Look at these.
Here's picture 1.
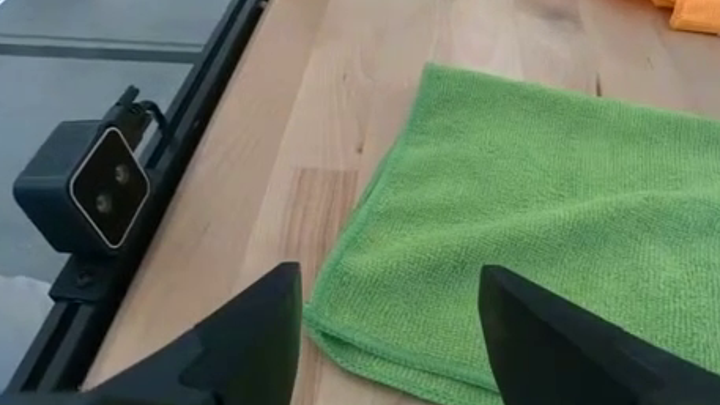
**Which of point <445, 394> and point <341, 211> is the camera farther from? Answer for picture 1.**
point <341, 211>

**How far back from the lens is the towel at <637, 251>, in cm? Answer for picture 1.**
about 22.8cm

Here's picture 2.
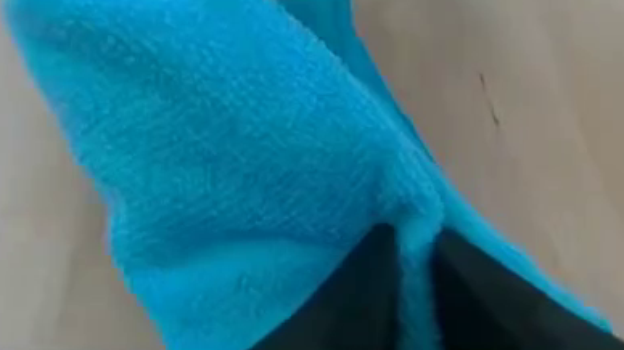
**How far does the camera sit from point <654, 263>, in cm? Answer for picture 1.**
about 22.3cm

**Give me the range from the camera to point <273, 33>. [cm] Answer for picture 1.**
about 37.0cm

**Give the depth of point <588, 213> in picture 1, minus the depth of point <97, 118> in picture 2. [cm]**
12.6cm

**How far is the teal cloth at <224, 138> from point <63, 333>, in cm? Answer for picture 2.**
about 5.7cm

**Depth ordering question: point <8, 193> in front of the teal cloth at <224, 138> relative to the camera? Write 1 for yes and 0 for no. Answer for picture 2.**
0

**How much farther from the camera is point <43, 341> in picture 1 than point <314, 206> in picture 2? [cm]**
10.0cm

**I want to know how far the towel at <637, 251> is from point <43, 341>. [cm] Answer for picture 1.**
about 25.9cm

